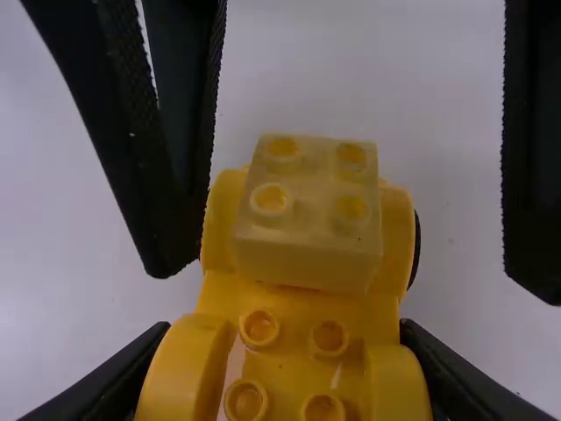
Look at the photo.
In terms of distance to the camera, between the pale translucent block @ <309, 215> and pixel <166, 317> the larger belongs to pixel <166, 317>.
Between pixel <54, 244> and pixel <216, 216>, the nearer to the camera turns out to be pixel <216, 216>.
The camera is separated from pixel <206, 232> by 0.092 m.
